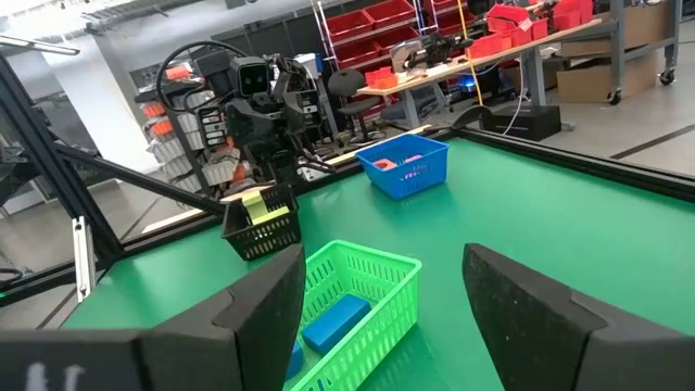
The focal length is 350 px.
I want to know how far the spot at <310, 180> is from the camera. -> 671 millimetres
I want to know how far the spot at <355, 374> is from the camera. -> 240 millimetres
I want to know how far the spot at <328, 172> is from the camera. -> 683 millimetres
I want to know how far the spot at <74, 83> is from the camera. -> 3543 millimetres
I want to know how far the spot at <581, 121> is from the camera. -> 2479 millimetres
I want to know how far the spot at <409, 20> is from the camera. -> 3047 millimetres
